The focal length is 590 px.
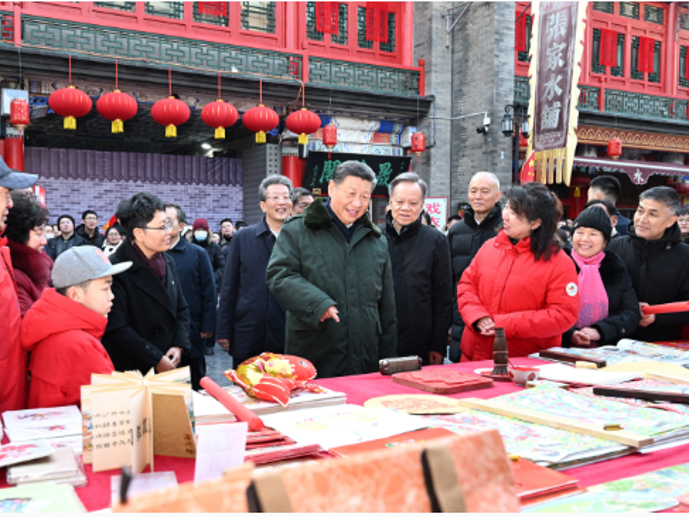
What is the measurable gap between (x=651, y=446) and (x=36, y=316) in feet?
6.00

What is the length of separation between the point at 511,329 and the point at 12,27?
7467mm

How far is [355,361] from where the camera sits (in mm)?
2623

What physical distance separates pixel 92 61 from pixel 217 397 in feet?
23.6

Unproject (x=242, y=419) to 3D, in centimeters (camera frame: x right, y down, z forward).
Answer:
(-27, 43, 156)

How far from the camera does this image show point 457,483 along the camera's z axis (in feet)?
2.78

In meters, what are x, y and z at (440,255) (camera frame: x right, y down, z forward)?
(0.55, -0.02, 3.35)

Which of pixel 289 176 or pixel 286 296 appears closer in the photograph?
pixel 286 296

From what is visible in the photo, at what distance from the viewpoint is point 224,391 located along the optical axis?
1.75 metres

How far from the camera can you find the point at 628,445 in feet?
4.70

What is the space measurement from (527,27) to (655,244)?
9.22 m

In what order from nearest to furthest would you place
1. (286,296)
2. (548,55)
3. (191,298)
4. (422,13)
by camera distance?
(286,296)
(191,298)
(548,55)
(422,13)

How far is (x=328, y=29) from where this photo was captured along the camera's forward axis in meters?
9.36

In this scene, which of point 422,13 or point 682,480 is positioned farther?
point 422,13

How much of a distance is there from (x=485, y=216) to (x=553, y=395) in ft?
6.71

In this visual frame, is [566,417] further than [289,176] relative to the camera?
No

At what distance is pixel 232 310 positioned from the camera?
12.2ft

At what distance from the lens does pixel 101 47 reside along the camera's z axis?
7848mm

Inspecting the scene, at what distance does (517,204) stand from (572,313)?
54 centimetres

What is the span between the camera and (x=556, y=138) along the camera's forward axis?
8296mm

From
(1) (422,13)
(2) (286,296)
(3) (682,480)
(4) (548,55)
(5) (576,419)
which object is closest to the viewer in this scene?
(3) (682,480)

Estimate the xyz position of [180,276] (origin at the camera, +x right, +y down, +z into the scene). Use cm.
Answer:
(-115, 13, 412)

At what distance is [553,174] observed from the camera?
853 cm
